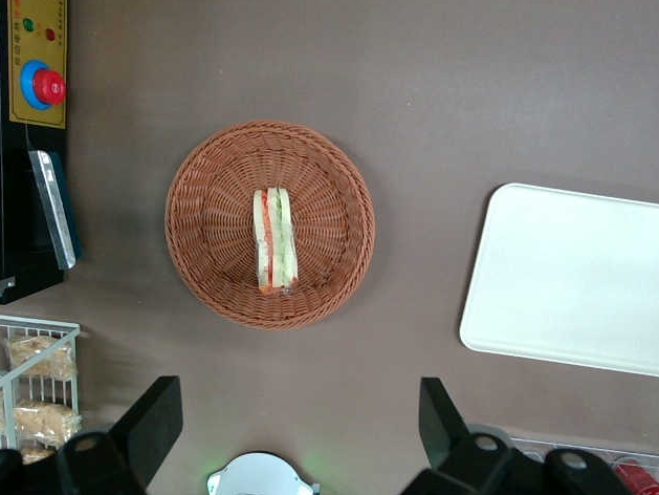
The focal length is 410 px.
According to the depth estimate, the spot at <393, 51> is 22 inches from the camera.
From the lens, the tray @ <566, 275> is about 24 inches away.
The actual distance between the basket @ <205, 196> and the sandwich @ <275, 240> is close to 6 inches.
